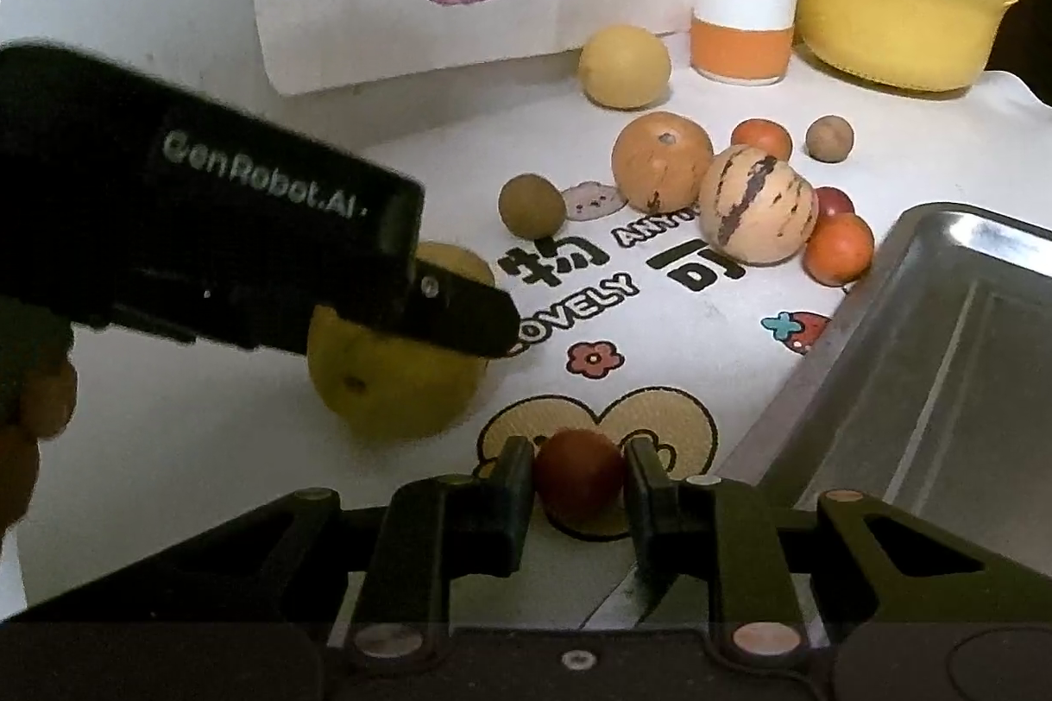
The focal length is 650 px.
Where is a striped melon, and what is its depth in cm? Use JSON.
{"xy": [758, 206], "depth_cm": 23.8}
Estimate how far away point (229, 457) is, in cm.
18.1
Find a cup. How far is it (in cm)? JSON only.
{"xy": [744, 22], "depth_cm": 43.0}
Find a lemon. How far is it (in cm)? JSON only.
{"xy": [624, 66], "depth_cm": 38.6}
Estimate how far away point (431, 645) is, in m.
0.054
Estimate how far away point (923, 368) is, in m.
0.211
